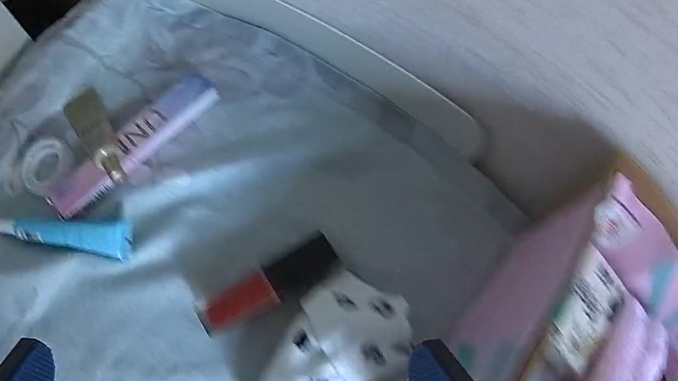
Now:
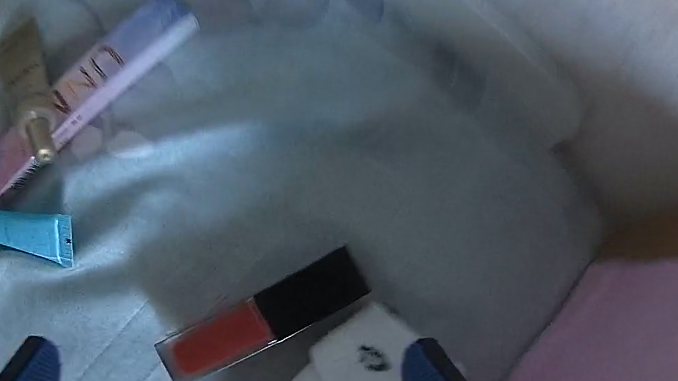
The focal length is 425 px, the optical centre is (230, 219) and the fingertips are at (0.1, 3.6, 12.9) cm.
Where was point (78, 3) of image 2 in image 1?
[128, 79]
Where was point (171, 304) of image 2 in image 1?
[204, 283]
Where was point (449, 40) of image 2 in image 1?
[388, 97]
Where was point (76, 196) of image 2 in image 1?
[132, 212]
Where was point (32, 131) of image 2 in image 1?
[107, 164]
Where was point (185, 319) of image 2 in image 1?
[214, 292]
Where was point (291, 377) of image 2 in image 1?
[289, 322]
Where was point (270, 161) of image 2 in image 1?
[270, 183]
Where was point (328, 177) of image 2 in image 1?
[309, 191]
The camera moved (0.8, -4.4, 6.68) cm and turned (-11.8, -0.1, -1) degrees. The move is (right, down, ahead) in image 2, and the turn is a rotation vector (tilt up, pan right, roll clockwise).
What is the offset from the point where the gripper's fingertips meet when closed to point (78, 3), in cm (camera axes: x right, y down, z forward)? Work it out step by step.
Match in image 1: (128, 79)
Lens distortion: too large to triangulate
Depth by eye ~ 17.2 cm
Right of the camera ~ -7.1 cm
Down from the camera ~ -10.1 cm
From the fingertips = (right, down, depth) - fingertips = (-7.1, -10.1, 17.2) - (0.1, 3.6, 12.9) = (-7.2, -13.7, 4.3) cm
Would the fingertips close on that exact spot? no
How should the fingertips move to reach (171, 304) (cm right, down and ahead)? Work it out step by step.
Match in image 1: (204, 283)
Lens distortion: small
With the camera's turn undone = (204, 283) rotated by (11.8, 0.1, 1) degrees = (205, 195)
Shift in y = 195 - 304 = -109 px
Pixels from centre = 195 - 219 = -24 px
Depth = (focal length * move down - pixels from centre * move ahead) / shift = (425 * (-4.4) - (-24) * 6.68) / (-109) = (-1870 - (-160.32)) / (-109) = -1709.68 / (-109) = 15.7 cm
Right of the camera = (x - centre x) * depth / focal length = (171 - 230) * 15.7 / 425 = -2.2 cm
Down from the camera = (y - centre y) * depth / focal length = (304 - 219) * 15.7 / 425 = 3.1 cm
From the fingertips = (right, down, depth) - fingertips = (-2.2, 3.1, 15.7) - (0.1, 3.6, 12.9) = (-2.3, -0.5, 2.8) cm
Would the fingertips close on that exact spot? no
